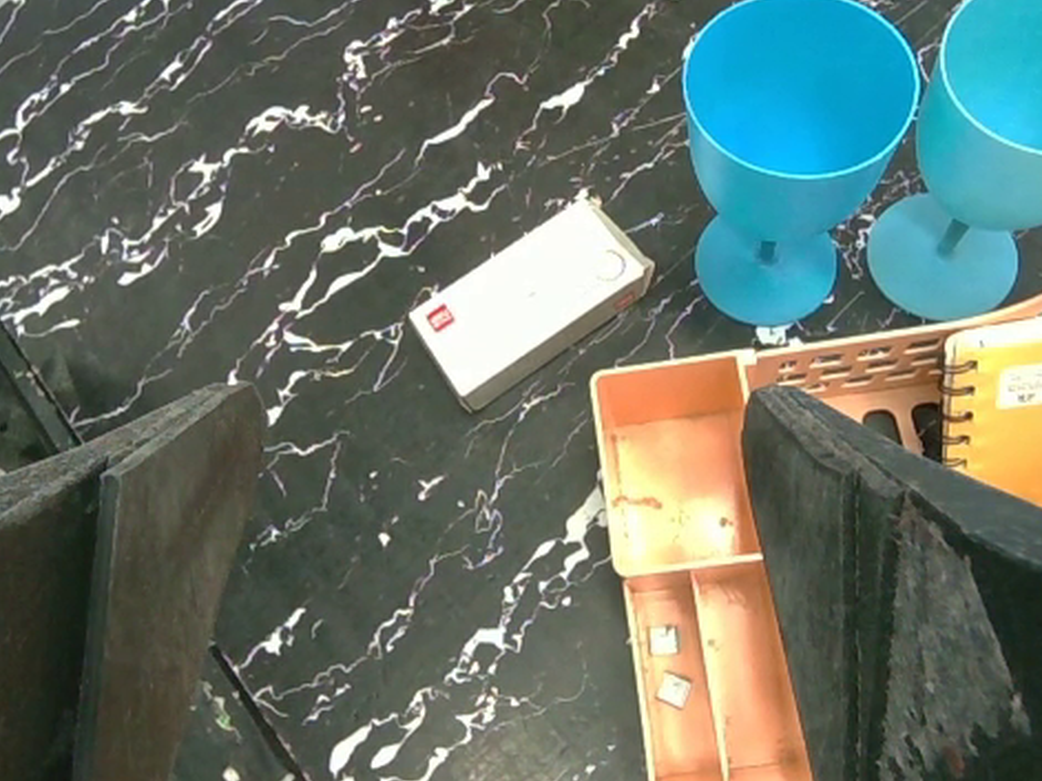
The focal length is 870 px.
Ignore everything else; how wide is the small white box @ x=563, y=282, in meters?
The small white box @ x=563, y=282: about 0.060 m.
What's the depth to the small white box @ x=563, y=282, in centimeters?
Somewhere near 44.4 cm.
